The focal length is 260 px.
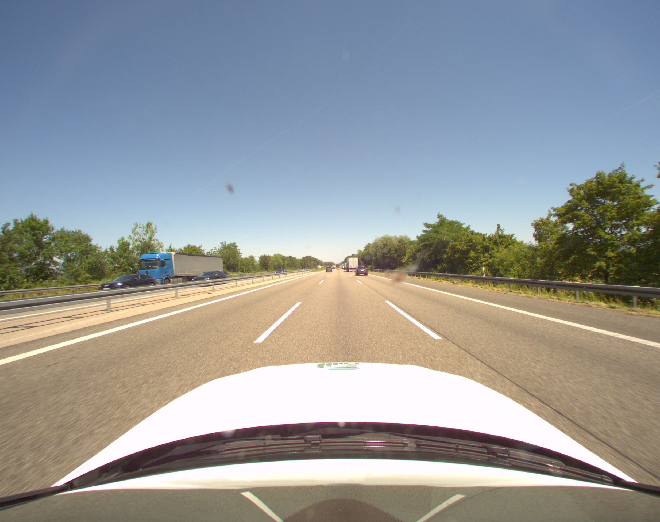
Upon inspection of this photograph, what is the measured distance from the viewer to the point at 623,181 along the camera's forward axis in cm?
1322

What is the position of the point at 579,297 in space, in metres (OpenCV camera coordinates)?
(11.78, 1.68, 11.97)

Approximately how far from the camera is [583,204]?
1391 cm

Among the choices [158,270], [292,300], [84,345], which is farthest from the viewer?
[158,270]

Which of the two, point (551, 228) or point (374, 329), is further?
point (551, 228)

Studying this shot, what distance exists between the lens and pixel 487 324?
647 centimetres

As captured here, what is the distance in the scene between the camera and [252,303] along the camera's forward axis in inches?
431

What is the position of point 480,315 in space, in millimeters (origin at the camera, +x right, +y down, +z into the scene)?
(4561, 1610, 7720)

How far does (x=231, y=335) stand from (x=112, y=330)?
3.26 meters

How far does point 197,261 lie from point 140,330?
33.8 meters

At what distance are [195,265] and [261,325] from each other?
3407cm

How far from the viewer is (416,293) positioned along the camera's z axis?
13.8 meters

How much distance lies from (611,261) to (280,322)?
17.2 m

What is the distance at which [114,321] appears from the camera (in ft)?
24.8

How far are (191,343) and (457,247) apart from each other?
29708 mm

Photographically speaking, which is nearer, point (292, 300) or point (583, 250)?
point (292, 300)

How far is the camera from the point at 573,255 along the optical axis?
1579cm

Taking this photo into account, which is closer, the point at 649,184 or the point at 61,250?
the point at 649,184

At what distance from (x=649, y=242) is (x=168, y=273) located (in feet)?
126

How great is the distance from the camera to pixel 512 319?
7.02m

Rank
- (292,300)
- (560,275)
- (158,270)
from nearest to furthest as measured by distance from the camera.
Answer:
(292,300), (560,275), (158,270)

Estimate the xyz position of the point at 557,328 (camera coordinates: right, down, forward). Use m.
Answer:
(5.36, 1.57, 5.98)

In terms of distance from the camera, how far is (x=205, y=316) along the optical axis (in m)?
8.09
